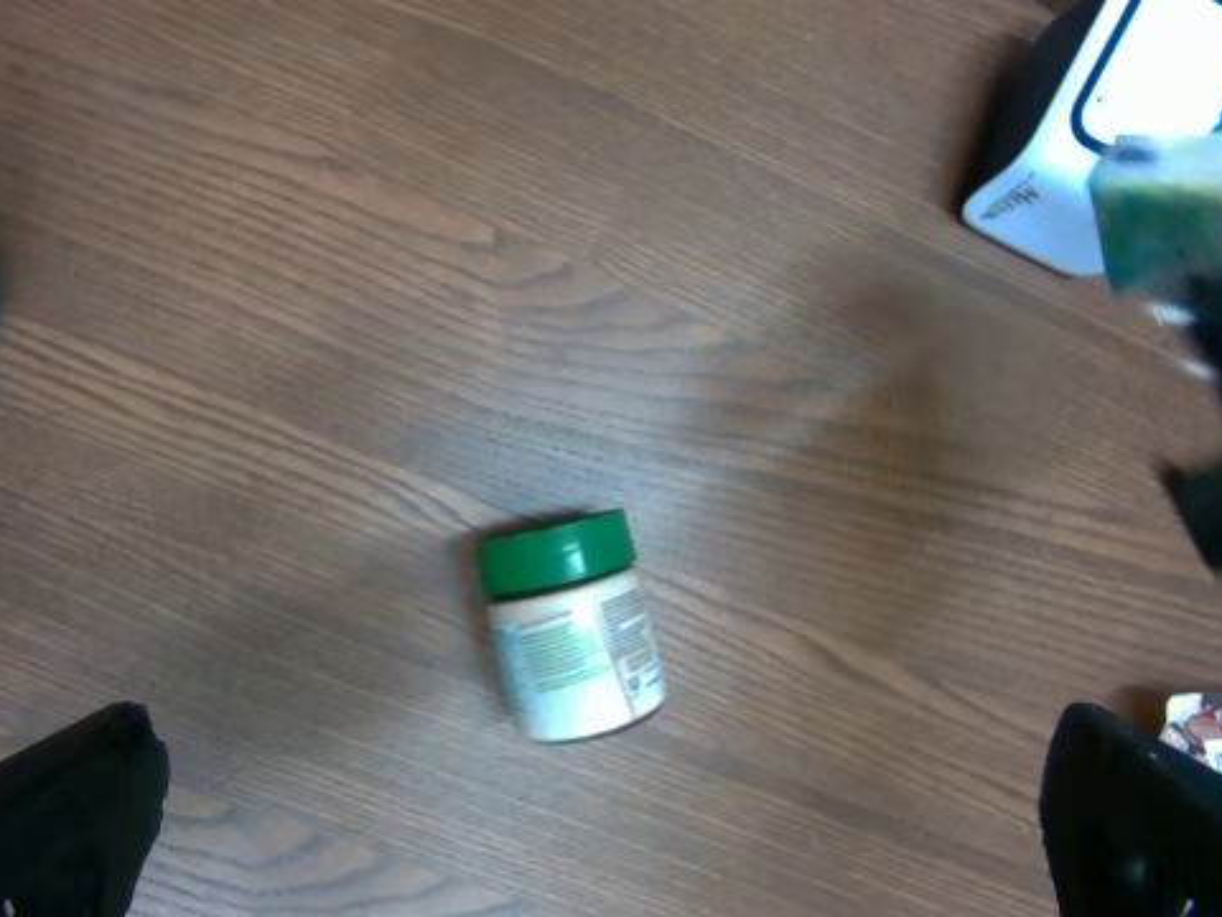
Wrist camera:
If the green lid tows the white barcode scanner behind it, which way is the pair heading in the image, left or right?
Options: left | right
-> left
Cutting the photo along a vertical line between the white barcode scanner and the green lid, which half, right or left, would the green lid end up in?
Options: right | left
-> left
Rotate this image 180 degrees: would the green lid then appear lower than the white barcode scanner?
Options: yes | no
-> no
